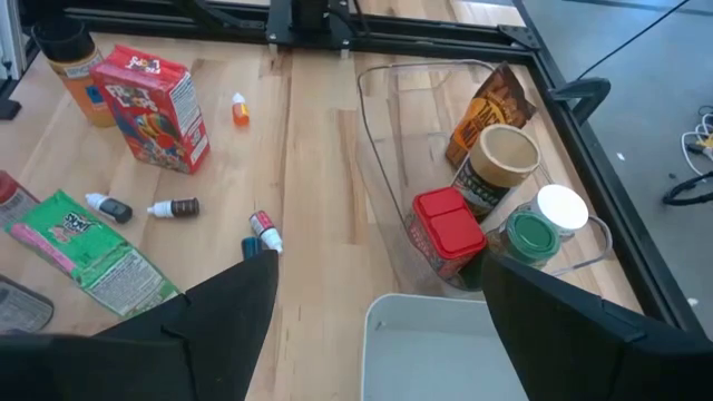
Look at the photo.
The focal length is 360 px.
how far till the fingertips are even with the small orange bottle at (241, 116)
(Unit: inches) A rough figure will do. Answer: About 14 inches
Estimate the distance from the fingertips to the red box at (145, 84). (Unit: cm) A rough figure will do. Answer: About 30 centimetres
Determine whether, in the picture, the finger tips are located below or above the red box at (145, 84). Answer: Below
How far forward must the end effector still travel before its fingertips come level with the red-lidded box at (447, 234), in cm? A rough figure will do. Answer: About 18 centimetres
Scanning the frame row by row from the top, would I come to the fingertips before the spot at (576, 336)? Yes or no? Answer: Yes
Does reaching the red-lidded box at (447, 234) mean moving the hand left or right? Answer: Right
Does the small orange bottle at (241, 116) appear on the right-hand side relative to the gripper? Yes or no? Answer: No
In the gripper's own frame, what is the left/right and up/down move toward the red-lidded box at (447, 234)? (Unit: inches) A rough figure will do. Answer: 3 inches right and 3 inches down
